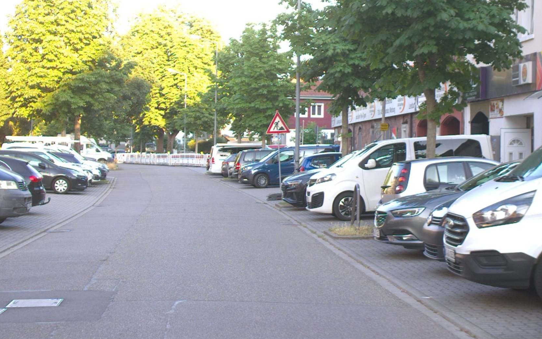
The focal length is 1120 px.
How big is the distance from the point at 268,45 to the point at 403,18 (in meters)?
39.2

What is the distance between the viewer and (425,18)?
19.6 metres

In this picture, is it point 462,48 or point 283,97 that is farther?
point 283,97

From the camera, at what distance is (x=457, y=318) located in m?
11.3

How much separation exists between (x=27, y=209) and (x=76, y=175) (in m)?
18.2

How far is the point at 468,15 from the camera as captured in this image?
2141cm

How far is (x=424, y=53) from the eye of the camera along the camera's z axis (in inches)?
846

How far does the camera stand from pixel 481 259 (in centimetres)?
1122

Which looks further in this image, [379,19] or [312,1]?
[312,1]

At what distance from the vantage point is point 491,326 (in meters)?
10.8

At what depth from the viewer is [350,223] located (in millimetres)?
26283

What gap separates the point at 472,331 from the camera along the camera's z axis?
10421 millimetres

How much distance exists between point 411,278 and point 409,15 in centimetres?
671

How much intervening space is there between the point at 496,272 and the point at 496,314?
558 millimetres

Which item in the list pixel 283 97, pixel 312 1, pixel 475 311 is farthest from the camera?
pixel 283 97

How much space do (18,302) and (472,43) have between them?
35.1 ft

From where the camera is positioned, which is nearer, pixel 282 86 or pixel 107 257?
pixel 107 257

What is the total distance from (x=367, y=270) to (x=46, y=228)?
33.3ft

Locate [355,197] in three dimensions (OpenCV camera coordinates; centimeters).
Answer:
(200, 65, 2631)

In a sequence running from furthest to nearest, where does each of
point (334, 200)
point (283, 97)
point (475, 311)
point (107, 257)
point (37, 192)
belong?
point (283, 97)
point (334, 200)
point (37, 192)
point (107, 257)
point (475, 311)

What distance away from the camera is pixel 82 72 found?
173 feet

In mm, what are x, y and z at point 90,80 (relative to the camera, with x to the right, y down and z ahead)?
(-8292, -4067, 51459)

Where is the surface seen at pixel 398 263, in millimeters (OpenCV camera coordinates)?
(1930, 1409, 16909)
